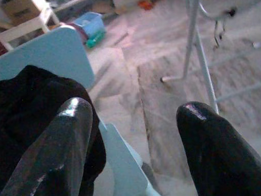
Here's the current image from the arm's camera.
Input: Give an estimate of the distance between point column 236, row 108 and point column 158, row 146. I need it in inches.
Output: 15.3
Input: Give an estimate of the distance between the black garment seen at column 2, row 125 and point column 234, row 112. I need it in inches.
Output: 35.7
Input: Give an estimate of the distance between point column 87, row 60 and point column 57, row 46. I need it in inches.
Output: 3.4
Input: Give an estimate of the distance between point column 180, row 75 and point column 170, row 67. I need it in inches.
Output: 4.3
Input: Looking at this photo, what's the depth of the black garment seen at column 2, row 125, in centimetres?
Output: 29.2
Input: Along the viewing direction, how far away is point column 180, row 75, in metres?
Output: 1.216
